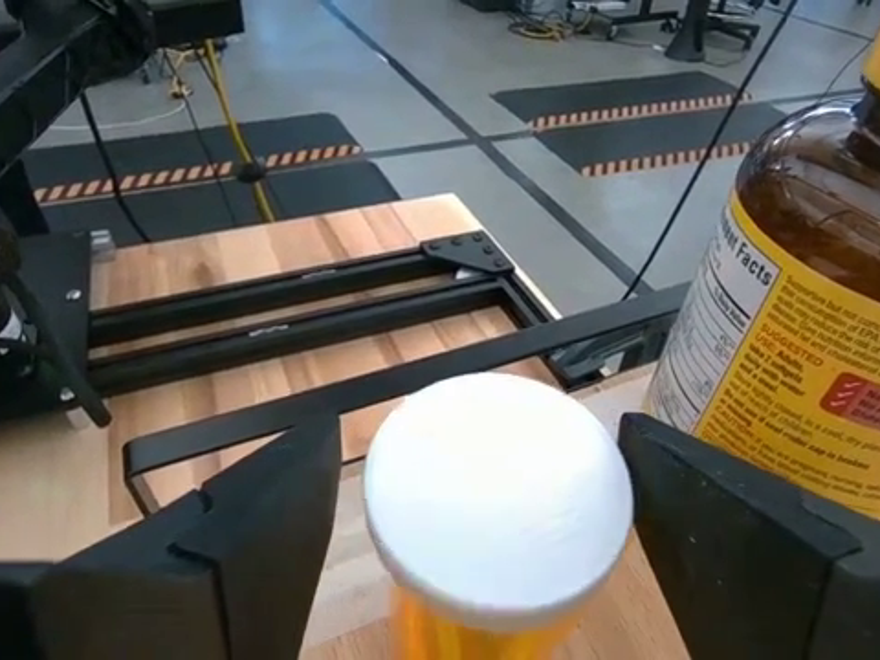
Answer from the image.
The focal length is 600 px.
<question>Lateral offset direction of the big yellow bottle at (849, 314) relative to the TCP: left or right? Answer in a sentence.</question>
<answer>The side of the gripper that the big yellow bottle at (849, 314) is on is the right.</answer>
